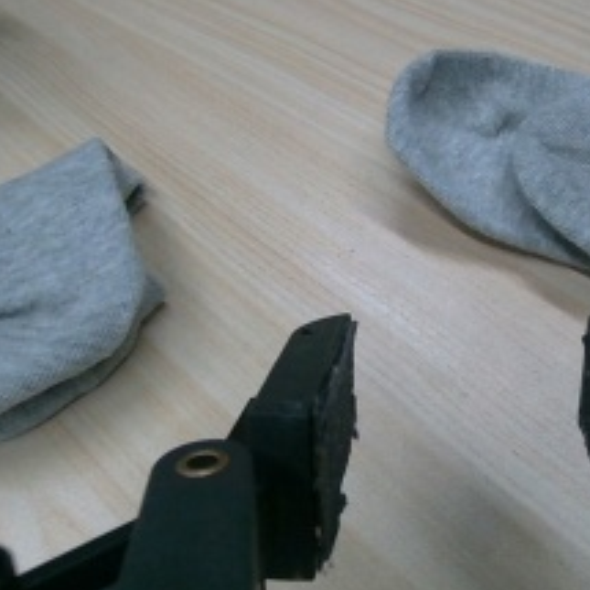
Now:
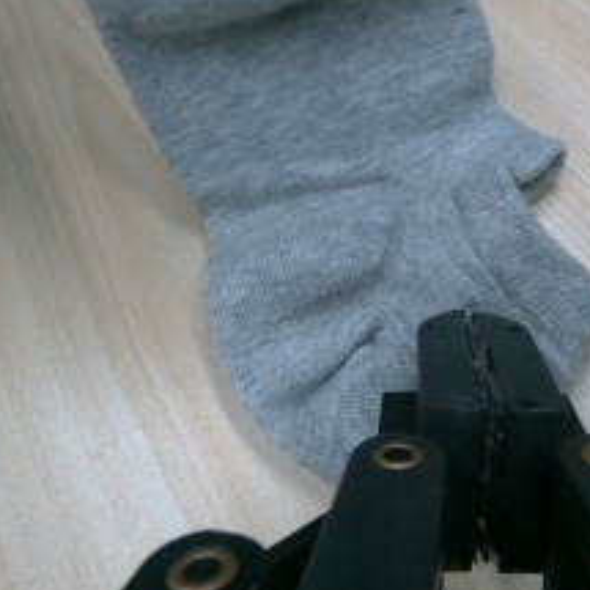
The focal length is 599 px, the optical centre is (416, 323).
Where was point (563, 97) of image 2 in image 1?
[237, 160]
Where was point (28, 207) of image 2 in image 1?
out of view
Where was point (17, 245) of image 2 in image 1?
out of view
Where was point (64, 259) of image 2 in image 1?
out of view
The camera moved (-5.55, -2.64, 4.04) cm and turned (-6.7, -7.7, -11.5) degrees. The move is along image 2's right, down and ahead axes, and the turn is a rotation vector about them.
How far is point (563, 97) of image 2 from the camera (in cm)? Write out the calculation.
Match in image 1: (237, 160)
Lens distortion: small
With the camera's turn undone = (237, 160) rotated by (6.7, 7.7, 11.5) degrees = (359, 62)
Disparity in x = 359 - 563 = -204 px
Pixels from centre = 359 - 416 = -57 px
Depth = (focal length × move right - pixels from centre × move ahead) / disparity = (599 × (-5.55) - (-57) × 4.04) / (-204) = (-3324.45 - (-230.28)) / (-204) = -3094.17 / (-204) = 15.2 cm
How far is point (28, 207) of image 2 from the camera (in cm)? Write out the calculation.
Match in image 1: out of view, so can't triangulate
Depth ≈ 14.3 cm
